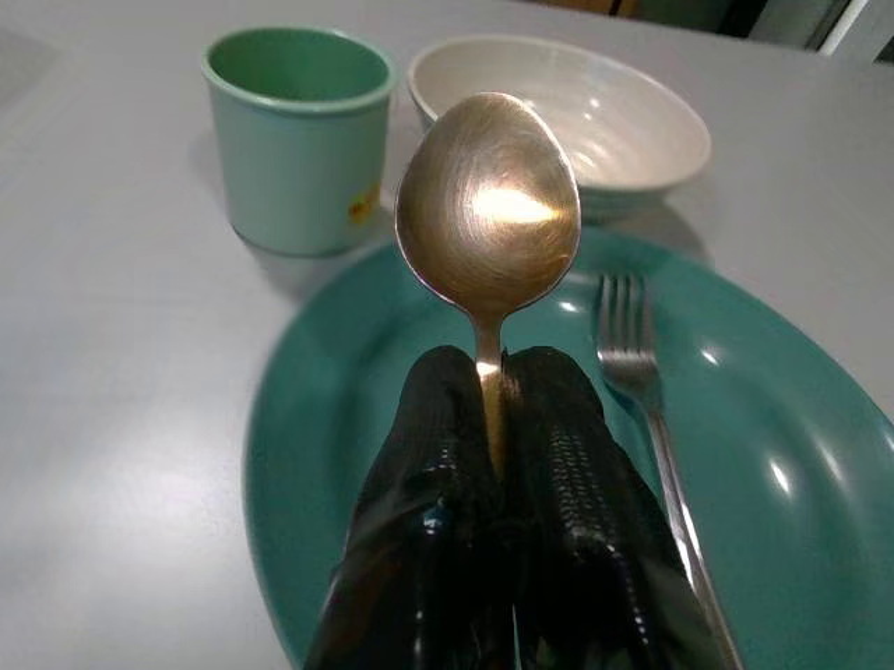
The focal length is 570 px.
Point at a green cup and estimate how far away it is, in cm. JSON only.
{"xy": [321, 177], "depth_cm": 22.9}
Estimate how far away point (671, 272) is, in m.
0.248
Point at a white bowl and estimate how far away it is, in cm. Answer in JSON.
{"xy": [632, 138], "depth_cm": 32.5}
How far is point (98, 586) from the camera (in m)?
0.160
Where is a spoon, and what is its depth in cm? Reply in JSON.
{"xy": [489, 205], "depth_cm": 12.6}
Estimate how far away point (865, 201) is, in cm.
40.1
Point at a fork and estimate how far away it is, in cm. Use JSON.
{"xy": [625, 349], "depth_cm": 23.4}
